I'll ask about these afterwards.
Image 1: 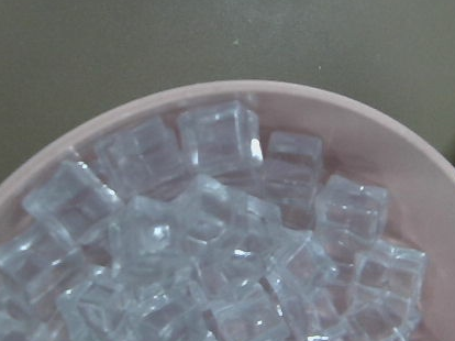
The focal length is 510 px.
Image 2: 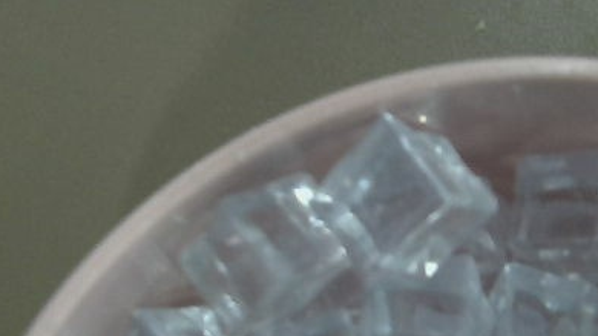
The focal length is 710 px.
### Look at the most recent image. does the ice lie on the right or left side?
right

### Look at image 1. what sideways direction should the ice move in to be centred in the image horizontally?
right

